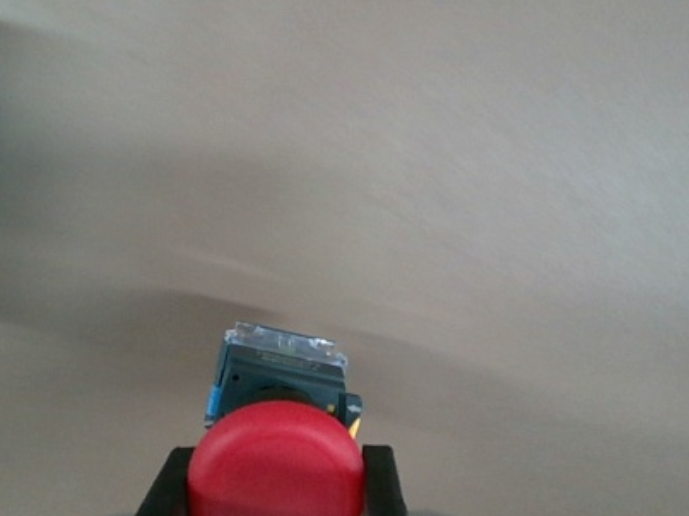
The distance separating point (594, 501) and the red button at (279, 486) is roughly 18.0 cm.
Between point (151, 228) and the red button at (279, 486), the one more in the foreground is the red button at (279, 486).
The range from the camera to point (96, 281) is 24.5 cm.
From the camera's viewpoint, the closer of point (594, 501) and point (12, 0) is point (12, 0).
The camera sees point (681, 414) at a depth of 26.6 cm.
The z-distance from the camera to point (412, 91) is 24.1 cm.
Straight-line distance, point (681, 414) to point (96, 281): 23.2 cm.
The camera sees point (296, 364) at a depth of 18.4 cm.
